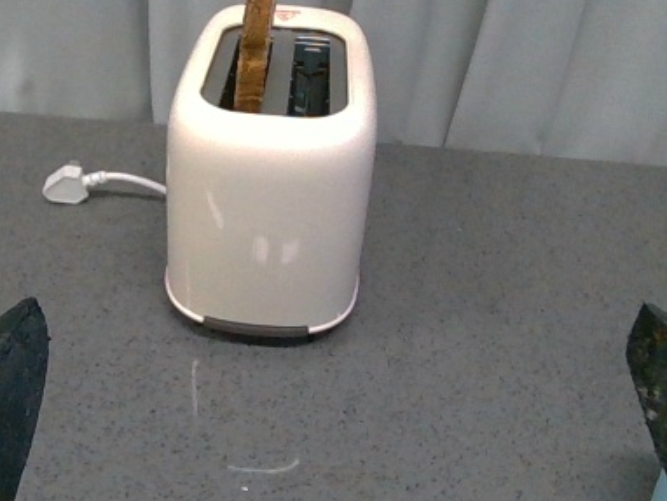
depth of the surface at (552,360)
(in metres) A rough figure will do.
0.50 metres.

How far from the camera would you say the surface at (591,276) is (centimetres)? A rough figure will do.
58 centimetres.

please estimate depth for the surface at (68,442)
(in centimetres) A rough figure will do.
40 centimetres.

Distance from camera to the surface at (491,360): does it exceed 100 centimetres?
No.

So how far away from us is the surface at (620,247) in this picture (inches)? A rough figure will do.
24 inches.

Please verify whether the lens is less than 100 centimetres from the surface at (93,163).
Yes.

